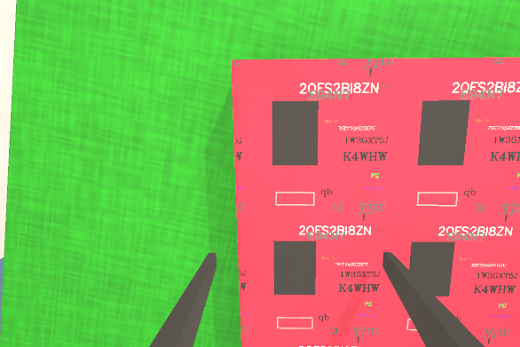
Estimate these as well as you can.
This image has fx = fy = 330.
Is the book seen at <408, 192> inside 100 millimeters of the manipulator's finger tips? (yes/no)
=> Yes
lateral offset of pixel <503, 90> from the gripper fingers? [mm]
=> The TCP must translate sideways to align with pixel <503, 90>, by 76 millimeters to the right.
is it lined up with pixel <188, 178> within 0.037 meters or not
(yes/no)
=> No
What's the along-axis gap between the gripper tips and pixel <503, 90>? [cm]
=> To be level with pixel <503, 90>, the gripper must still advance 0.7 centimeters.
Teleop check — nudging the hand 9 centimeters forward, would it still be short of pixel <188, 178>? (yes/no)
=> No
